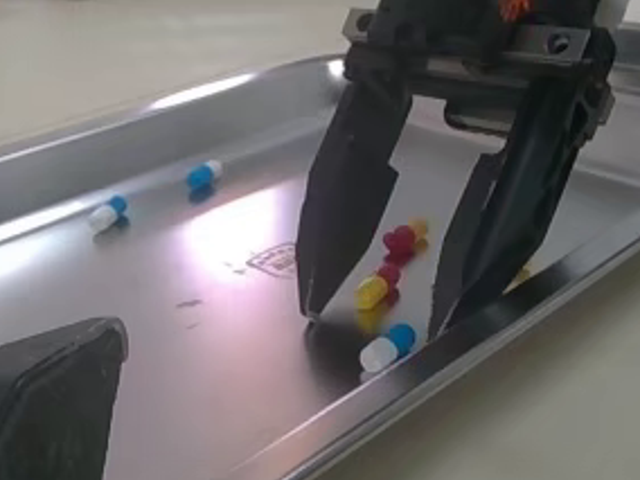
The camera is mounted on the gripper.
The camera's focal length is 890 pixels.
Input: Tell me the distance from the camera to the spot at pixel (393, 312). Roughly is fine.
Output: 251 mm
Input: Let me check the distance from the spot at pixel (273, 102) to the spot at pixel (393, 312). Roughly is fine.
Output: 166 mm
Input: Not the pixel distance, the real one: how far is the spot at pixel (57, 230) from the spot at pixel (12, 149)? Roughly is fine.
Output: 34 mm
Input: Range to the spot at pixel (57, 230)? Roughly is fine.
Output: 311 mm
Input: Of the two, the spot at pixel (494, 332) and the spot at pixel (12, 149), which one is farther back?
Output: The spot at pixel (12, 149)
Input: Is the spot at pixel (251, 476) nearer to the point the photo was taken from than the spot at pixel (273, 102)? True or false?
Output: True
